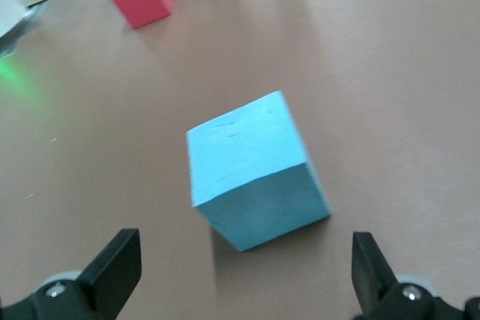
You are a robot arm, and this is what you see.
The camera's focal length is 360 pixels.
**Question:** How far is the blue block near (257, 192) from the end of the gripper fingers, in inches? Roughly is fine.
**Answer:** 1 in

